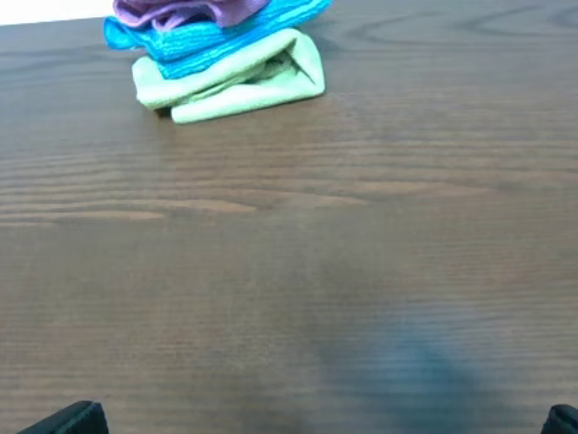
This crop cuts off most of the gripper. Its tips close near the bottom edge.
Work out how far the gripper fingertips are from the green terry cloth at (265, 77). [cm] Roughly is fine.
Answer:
Around 35 centimeters.
